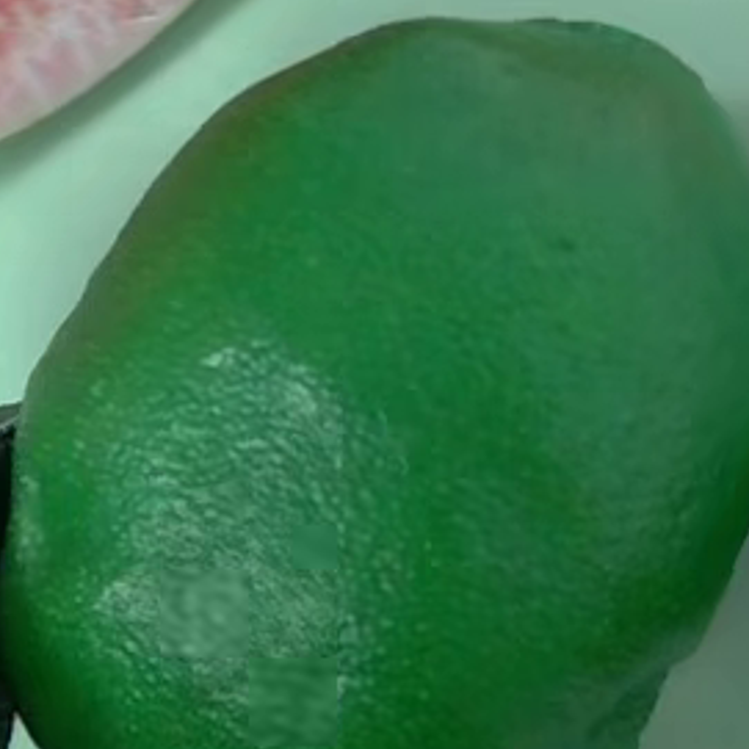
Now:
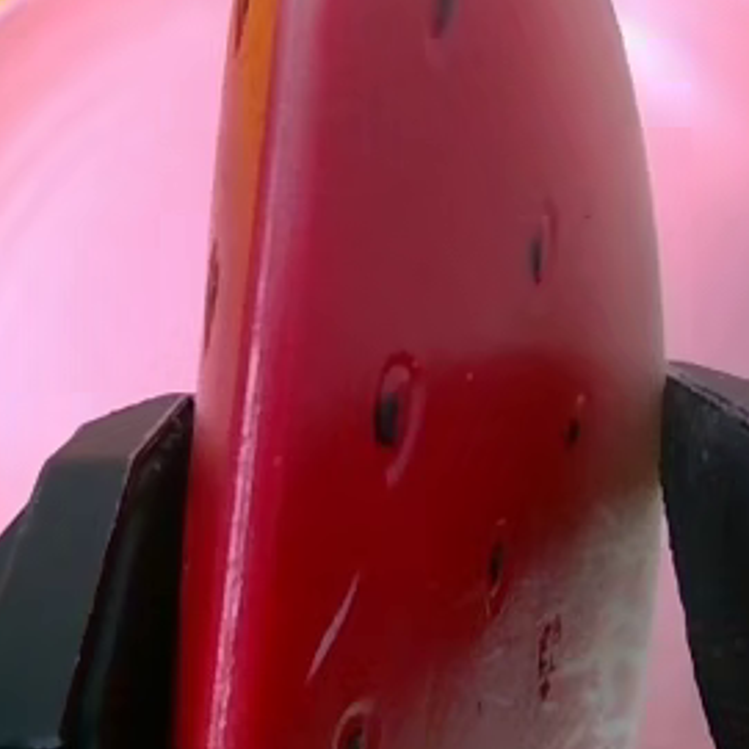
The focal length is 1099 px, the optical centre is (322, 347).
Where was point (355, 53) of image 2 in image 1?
moved
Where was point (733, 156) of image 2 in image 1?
out of view
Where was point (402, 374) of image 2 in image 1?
moved
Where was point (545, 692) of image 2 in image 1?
on the gripper
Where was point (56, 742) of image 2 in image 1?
on the gripper
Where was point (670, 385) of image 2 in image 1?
on the gripper
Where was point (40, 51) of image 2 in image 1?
out of view
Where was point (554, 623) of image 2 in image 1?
on the gripper
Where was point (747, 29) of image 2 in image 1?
out of view
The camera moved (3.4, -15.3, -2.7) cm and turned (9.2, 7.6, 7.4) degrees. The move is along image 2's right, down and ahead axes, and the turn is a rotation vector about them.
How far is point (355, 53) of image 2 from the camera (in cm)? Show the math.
Same point in image 1: it moved, so can't triangulate
Depth ≈ 6.7 cm
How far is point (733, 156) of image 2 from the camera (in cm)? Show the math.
Same point in image 1: out of view, so can't triangulate
Depth ≈ 19.9 cm
